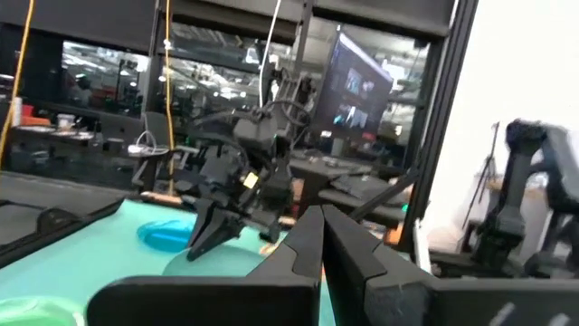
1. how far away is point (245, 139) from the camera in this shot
43.9 cm
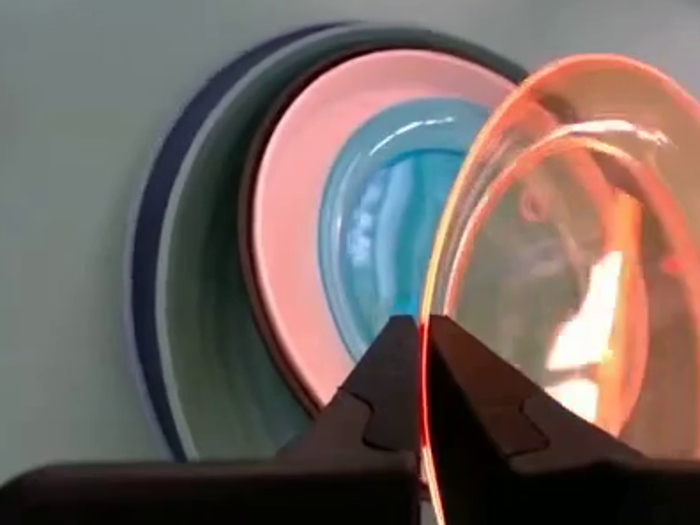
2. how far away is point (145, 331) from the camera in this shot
18.8 cm
